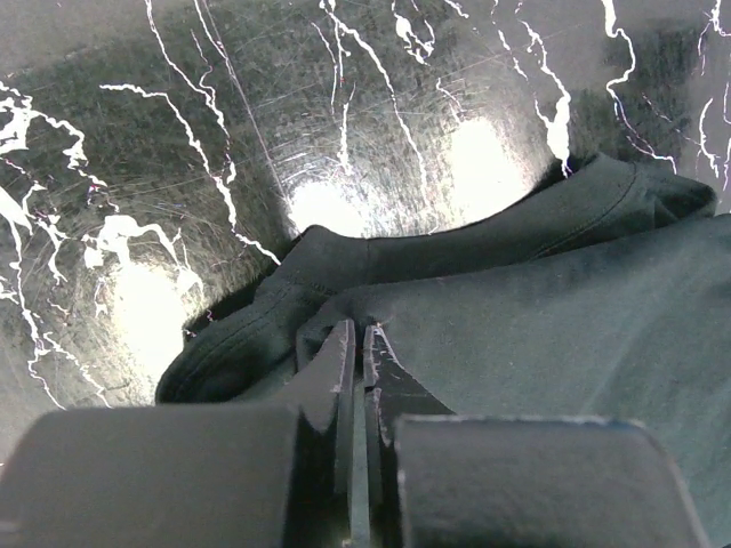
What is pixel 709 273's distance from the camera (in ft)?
0.676

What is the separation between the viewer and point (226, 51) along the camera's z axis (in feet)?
0.526

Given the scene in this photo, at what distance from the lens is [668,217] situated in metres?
0.213

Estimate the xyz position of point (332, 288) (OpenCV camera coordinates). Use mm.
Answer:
(-14, 4, 178)

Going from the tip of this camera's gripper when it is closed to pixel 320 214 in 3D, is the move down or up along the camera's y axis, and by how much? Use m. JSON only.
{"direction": "up", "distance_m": 0.046}

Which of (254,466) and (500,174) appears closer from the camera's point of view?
(254,466)

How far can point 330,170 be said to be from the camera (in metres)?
0.180

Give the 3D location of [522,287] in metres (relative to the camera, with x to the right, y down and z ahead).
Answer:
(0.062, 0.004, 0.178)

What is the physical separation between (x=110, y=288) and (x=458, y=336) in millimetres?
136

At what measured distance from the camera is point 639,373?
0.210m

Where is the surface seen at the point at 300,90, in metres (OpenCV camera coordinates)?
(-0.025, -0.072, 0.170)

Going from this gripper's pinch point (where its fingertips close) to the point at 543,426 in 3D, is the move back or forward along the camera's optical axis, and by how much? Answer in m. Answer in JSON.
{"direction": "back", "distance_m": 0.116}

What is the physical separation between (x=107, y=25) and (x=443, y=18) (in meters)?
0.123

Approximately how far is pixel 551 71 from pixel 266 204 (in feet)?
0.446

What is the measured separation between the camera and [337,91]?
0.173 m

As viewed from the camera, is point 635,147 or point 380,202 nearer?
point 380,202

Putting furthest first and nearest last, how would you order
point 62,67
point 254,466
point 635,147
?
point 635,147
point 62,67
point 254,466

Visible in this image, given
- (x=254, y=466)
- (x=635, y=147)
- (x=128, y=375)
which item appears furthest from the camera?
(x=635, y=147)

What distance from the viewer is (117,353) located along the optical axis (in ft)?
0.583

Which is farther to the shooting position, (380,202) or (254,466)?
(380,202)

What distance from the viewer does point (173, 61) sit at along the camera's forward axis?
0.514 feet

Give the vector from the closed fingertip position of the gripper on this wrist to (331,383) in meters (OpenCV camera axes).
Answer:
(-0.005, 0.002, -0.058)

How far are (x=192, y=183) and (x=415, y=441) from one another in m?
0.160

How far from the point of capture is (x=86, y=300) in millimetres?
170

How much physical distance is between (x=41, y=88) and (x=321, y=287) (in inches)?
4.64

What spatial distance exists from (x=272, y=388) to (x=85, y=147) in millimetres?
110

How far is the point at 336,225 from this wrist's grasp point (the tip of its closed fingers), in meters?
0.057
